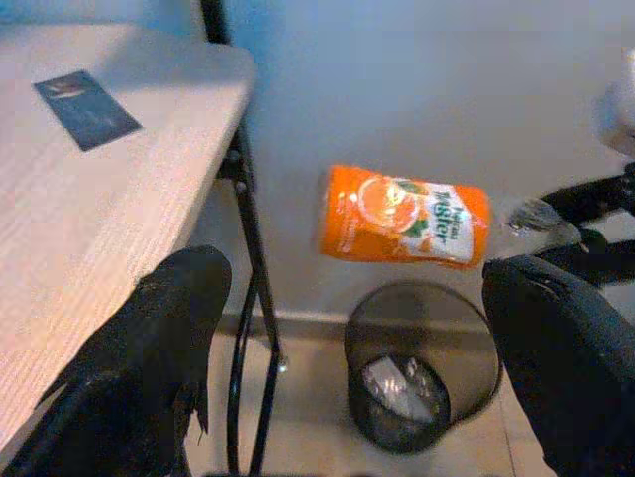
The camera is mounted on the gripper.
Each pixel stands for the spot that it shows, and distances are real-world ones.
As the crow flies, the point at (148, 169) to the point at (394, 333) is 71.3 cm.
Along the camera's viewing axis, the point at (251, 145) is 54.7 cm out.
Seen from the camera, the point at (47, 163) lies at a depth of 26.8 cm.
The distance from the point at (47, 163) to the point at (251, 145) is 30.3 cm.
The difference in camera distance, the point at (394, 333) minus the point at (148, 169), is 60.9 cm.
